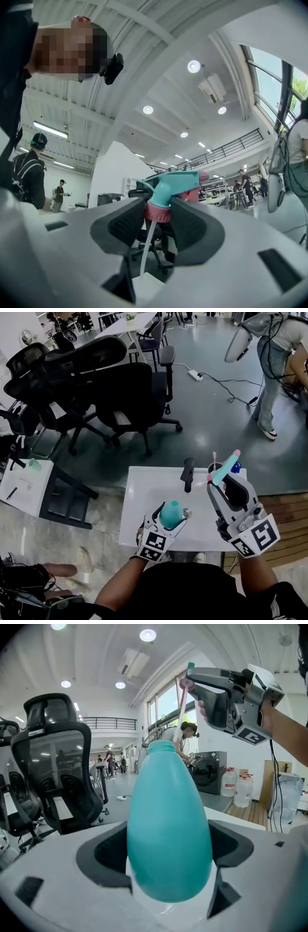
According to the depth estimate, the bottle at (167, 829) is 6.8 cm from the camera.
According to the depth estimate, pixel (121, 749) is 641.7 cm from the camera.
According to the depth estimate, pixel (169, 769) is 9.4 cm from the camera.
